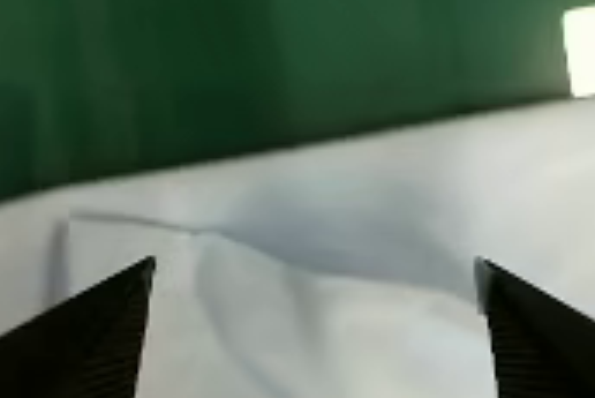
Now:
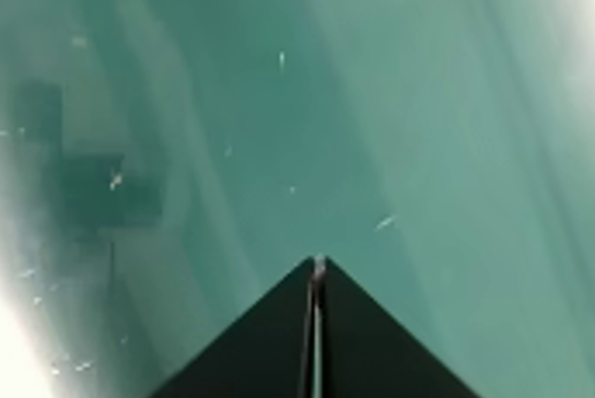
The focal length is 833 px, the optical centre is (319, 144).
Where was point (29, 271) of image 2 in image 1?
out of view
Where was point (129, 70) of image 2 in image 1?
out of view
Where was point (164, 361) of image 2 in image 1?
out of view
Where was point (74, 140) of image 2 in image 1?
out of view
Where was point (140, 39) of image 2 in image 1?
out of view
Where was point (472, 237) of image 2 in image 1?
out of view
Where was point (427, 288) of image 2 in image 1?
out of view
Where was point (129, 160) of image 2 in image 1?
out of view
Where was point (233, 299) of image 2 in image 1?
out of view
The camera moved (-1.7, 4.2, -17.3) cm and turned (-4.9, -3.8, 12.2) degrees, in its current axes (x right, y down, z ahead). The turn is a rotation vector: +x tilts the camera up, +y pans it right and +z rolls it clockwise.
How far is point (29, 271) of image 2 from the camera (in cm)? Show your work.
Same point in image 1: out of view, so can't triangulate
Depth by eye: about 37.4 cm
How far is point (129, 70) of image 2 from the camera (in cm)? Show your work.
Same point in image 1: out of view, so can't triangulate
Depth by eye: about 38.2 cm
